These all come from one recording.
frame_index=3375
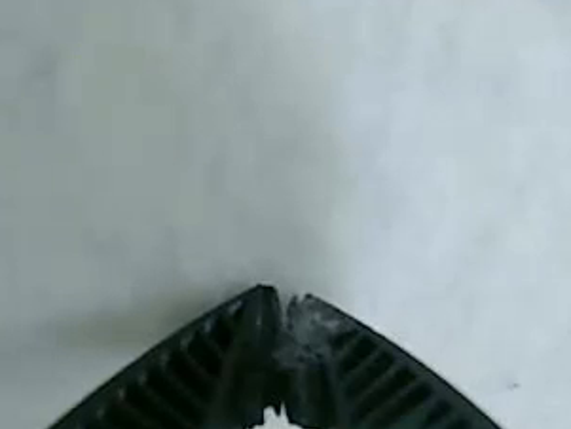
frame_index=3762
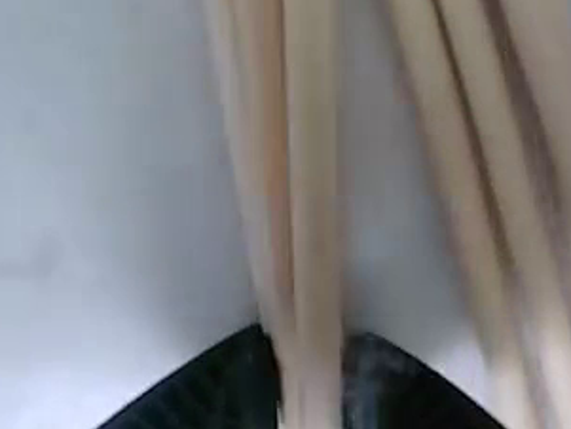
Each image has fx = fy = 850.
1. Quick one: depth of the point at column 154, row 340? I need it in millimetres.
153 millimetres.
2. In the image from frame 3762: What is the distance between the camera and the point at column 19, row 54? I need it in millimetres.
131 millimetres.
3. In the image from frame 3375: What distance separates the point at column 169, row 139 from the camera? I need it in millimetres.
144 millimetres.
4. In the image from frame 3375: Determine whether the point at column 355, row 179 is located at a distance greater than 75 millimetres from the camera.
Yes.
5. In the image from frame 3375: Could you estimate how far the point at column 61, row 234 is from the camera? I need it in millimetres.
146 millimetres.
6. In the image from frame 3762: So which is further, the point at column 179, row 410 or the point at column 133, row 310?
The point at column 133, row 310.
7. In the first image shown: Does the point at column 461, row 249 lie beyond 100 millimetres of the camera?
Yes.
